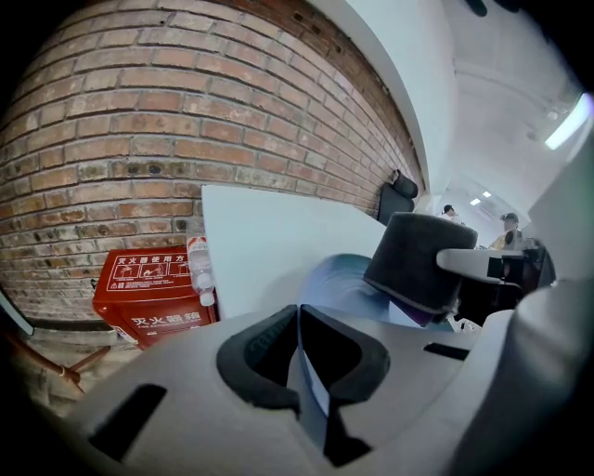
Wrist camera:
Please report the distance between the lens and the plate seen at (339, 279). 175 mm
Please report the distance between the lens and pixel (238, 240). 214 mm
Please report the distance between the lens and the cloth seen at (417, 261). 138 mm
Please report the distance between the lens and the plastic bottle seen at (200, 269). 272 mm
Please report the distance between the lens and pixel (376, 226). 638 mm
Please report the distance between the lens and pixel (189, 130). 256 mm
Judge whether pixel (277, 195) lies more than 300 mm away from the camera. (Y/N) Y
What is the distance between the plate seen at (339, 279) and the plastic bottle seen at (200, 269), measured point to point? 287 mm
